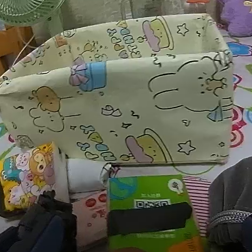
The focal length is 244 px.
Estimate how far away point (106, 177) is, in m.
0.196
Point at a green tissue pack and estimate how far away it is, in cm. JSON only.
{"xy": [154, 227], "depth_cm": 14.0}
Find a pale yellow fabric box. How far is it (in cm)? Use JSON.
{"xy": [115, 101], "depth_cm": 16.9}
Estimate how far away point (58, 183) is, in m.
0.176
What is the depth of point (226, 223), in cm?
12.7
